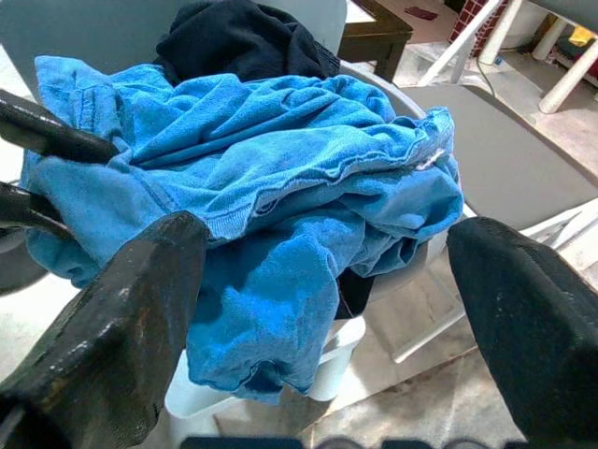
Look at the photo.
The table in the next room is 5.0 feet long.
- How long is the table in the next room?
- 5.0 feet
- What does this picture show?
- A crumpled blue cloth is draped over a dark one between black gripper fingers, with folding chairs and a pale floor behind.
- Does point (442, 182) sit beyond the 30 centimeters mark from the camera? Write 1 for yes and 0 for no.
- 0
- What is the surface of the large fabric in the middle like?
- It is wrinkled and folded, with visible stitched seams.
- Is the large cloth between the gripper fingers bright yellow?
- No, it's blue.
